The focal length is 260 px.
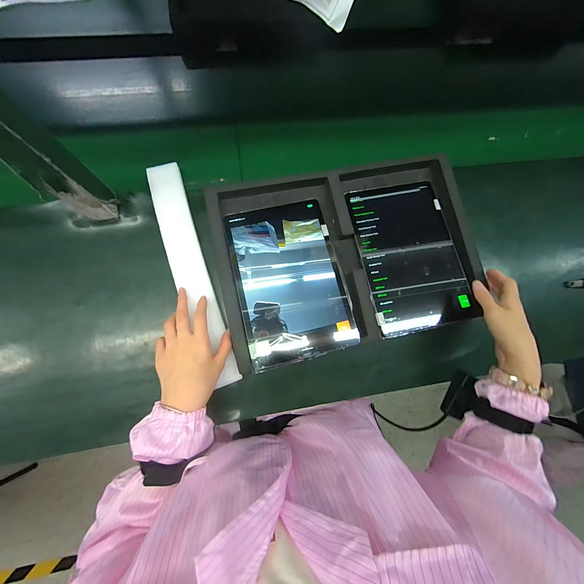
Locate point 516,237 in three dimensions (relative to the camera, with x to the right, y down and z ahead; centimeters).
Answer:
(43.2, -10.4, 49.8)

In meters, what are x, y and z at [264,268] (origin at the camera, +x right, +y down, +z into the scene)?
(-0.044, -0.037, 0.416)

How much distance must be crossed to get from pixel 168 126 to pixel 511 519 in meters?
0.669

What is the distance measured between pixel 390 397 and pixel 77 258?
1.172m

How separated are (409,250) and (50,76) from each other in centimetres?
68.1

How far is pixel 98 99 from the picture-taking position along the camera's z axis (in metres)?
0.463

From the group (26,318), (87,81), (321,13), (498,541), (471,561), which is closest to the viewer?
(471,561)

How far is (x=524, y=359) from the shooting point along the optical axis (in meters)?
0.330

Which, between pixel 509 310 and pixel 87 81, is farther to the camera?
pixel 87 81

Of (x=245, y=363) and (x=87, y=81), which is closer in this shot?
(x=245, y=363)

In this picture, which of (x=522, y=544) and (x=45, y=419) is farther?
(x=45, y=419)

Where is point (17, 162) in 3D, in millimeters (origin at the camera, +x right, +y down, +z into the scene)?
(-303, -143, 285)

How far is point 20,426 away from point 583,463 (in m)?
1.327

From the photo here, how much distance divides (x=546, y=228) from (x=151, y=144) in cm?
74.7

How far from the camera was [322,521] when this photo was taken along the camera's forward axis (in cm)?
19.8

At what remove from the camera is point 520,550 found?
176 millimetres

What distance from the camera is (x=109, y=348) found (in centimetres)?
40.0

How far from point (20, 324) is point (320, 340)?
46.5cm

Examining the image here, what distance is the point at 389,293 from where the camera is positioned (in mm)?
417

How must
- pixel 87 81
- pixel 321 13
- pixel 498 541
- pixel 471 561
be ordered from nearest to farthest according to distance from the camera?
1. pixel 471 561
2. pixel 498 541
3. pixel 321 13
4. pixel 87 81

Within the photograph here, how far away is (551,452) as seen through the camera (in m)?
0.834

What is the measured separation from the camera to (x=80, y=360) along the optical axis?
0.398 metres

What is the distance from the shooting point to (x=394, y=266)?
0.430m
